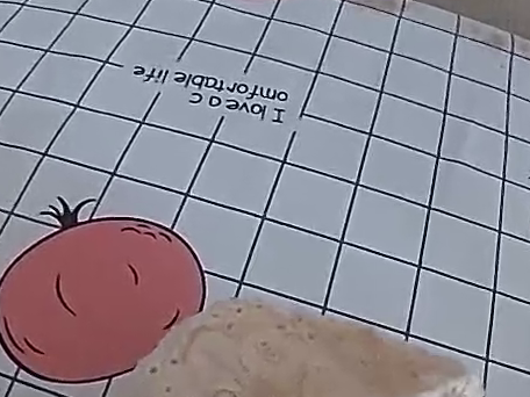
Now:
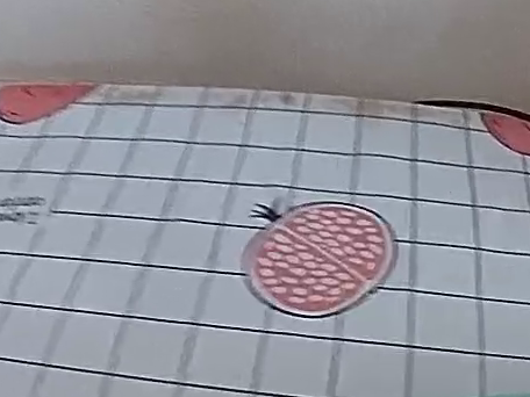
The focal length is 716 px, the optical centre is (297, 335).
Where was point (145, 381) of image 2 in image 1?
[449, 350]
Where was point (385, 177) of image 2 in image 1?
out of view
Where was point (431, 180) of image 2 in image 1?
out of view
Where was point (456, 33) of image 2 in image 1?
out of view
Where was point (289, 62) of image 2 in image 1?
[514, 5]
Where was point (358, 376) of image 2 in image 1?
out of view
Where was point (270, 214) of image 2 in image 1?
out of view
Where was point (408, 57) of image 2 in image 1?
out of view
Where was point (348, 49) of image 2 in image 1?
out of view
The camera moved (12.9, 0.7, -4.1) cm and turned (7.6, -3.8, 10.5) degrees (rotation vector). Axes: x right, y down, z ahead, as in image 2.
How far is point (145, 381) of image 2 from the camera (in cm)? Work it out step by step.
Match in image 1: (449, 350)
Lens distortion: small
Corrected for the turn = (449, 350) rotated by (-7.6, 3.8, -10.5) degrees = (510, 413)
Shift in x = 510 - 145 = 365 px
Pixels from centre = 510 - 297 = 213 px
Depth = (focal length * move right - pixels from centre * move ahead) / shift = (716 * 12.9 - 213 * (-4.1)) / 365 = (9236.4 - (-873.3)) / 365 = 10109.7 / 365 = 27.7 cm
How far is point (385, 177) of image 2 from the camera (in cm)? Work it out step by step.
Match in image 1: out of view, so can't triangulate
Estimated depth ~ 34.5 cm
